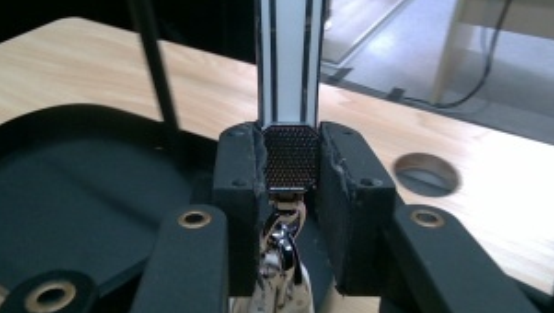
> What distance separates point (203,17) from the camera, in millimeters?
1453 mm
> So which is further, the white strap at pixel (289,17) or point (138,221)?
point (138,221)
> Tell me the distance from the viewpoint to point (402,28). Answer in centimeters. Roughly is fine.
206 cm
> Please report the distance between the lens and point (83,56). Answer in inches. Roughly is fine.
19 in
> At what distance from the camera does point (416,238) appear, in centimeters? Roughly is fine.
7 cm
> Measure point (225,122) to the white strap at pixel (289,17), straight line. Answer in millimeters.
287 mm
